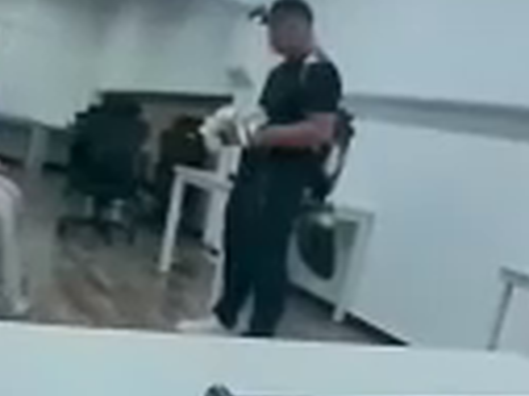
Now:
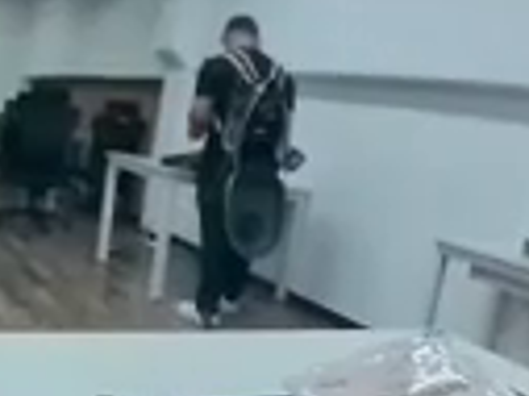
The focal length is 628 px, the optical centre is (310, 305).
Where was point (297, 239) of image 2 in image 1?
[359, 260]
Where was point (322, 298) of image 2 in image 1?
[380, 320]
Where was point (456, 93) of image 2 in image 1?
[525, 120]
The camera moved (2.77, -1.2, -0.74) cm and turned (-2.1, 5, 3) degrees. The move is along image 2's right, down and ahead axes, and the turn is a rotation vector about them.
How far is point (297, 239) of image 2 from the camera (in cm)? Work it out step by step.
In image 1: (359, 260)
Lens distortion: small
With the camera's turn undone = (359, 260) rotated by (2.1, -5, -3) degrees = (301, 236)
Shift in x = 301 − 297 = 4 px, too small to triangulate
Estimated depth ≈ 383.8 cm
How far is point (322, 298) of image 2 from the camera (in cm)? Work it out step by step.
In image 1: (380, 320)
Lens distortion: small
With the camera's turn undone = (380, 320) rotated by (2.1, -5, -3) degrees = (325, 295)
Shift in x = 325 − 322 = 3 px, too small to triangulate
Estimated depth ≈ 369.9 cm
